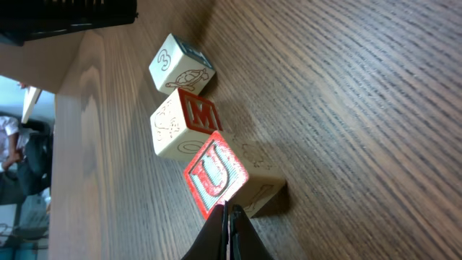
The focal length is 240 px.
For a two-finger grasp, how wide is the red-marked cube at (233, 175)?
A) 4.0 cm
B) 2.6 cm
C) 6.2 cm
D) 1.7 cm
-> A)
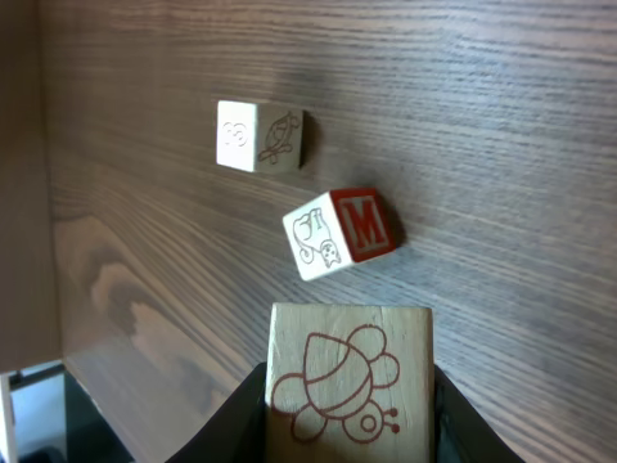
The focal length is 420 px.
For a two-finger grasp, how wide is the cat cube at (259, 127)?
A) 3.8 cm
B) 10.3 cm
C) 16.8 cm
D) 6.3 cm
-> A)
